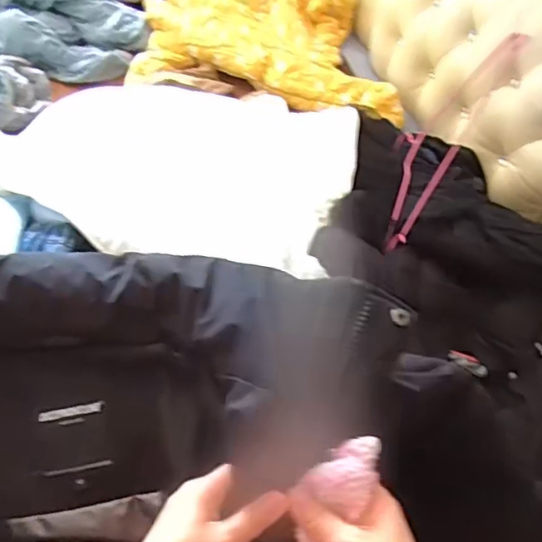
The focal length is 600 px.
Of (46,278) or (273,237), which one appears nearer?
(46,278)

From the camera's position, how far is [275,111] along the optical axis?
1151 mm

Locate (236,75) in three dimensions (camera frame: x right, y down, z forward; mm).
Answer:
(-74, -415, 1273)

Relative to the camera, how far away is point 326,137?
3.531 ft

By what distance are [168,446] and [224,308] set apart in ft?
0.414

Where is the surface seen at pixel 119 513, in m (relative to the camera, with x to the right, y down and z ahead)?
(-0.123, 0.197, 0.482)

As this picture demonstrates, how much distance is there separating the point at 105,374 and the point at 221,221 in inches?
15.33

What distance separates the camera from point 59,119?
3.704 feet

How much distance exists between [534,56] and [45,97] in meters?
0.912

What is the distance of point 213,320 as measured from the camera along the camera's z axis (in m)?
0.451

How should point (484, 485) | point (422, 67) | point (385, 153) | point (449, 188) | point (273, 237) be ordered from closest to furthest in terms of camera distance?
point (484, 485) < point (273, 237) < point (449, 188) < point (385, 153) < point (422, 67)

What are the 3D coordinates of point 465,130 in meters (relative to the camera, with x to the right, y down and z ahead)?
(0.341, -0.246, 1.060)

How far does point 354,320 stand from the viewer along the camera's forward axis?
0.444 m

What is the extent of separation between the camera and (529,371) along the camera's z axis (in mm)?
909

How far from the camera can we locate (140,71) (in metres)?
1.218

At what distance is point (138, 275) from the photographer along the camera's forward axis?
485mm

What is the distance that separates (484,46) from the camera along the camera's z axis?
102.9 centimetres

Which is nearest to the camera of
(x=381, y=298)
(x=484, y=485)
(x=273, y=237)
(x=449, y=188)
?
(x=381, y=298)

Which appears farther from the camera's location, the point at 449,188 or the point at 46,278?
the point at 449,188

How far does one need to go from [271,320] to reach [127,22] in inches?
43.13

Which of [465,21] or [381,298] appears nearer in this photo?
[381,298]

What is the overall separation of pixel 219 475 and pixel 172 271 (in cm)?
16.3

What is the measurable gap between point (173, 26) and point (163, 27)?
22 mm
